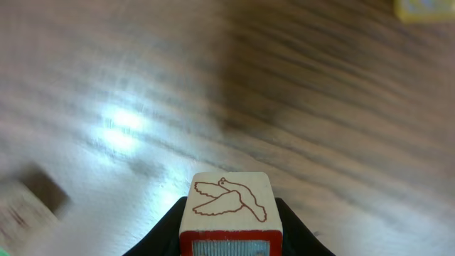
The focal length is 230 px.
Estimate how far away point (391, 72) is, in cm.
11.9
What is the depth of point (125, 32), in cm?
10.4
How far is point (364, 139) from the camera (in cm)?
13.3
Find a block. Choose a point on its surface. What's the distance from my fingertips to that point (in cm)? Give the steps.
Where the fingertips would meet: pixel (227, 210), depth ≈ 9.5 cm
Block: pixel (231, 226), depth ≈ 6.7 cm
Forward = object depth − fingertip depth = 6.7 − 9.5 = -2.8 cm
Right of the fingertips ≈ 0.2 cm
Down from the fingertips ≈ -0.5 cm
Distance = √(forward² + right² + down²) = √((-2.8)² + 0.2² + (-0.5)²) = 2.9 cm
